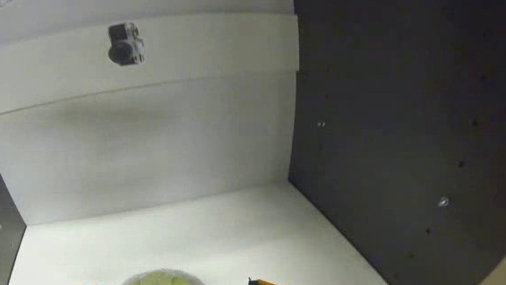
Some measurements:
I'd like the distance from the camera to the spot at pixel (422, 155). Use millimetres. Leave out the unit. 192
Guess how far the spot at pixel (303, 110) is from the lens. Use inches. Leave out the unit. 13.3
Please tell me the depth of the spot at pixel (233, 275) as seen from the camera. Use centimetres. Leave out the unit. 23.2
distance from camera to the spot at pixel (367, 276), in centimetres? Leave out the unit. 23.3
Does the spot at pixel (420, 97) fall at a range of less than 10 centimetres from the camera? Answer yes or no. no
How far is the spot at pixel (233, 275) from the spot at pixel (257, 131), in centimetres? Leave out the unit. 18.5
